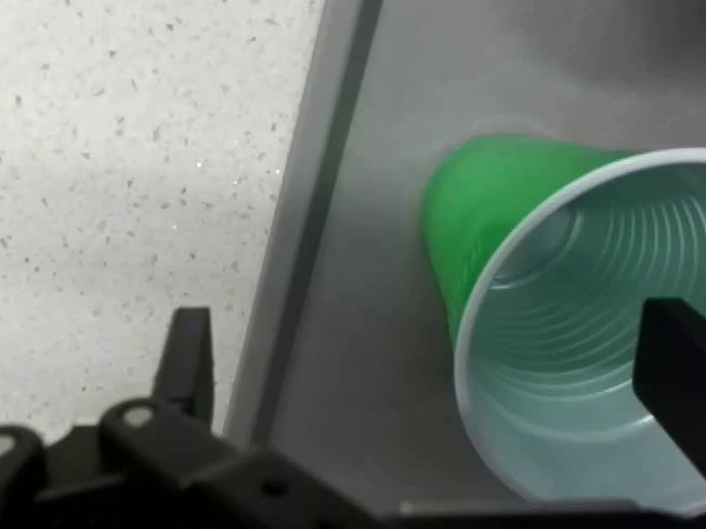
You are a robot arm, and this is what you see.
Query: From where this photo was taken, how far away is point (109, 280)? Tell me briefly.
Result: Seen from the camera, point (109, 280) lies at a depth of 28.5 centimetres.
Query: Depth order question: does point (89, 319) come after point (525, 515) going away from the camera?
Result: Yep.
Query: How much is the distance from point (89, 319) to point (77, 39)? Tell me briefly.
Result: As the crow flies, point (89, 319) to point (77, 39) is 10.2 centimetres.
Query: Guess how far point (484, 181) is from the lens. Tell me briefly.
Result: From the lens, point (484, 181) is about 22.6 centimetres away.
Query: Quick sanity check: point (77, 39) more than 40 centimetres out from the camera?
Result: Nope.
